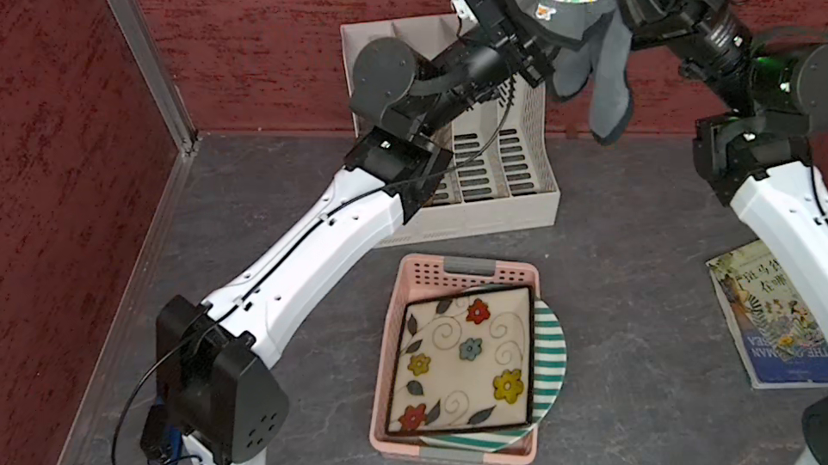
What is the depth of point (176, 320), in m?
0.473
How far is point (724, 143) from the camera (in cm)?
55.2
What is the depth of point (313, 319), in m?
0.984
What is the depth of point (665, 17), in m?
0.499
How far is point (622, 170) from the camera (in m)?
1.185
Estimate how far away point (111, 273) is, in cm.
101.8
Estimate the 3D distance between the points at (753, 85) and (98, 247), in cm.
95.0
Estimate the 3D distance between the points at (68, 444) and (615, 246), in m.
0.897
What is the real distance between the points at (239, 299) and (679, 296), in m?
0.756
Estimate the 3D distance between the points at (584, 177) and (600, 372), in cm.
38.5
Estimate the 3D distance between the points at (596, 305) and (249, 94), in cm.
75.0
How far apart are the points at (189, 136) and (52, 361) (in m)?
0.521
